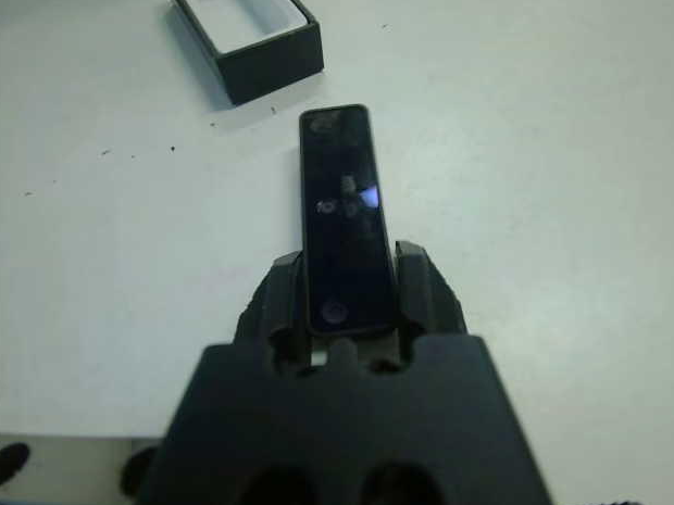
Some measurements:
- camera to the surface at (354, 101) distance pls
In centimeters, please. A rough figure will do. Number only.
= 16
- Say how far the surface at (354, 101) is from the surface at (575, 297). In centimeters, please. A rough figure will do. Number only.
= 13
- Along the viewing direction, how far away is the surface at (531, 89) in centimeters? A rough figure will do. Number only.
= 16
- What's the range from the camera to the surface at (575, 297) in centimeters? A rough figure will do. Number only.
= 11
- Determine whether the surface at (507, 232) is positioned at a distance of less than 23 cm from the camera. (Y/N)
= Y
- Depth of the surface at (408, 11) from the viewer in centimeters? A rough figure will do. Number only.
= 19
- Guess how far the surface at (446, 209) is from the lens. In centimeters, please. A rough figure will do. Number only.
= 13
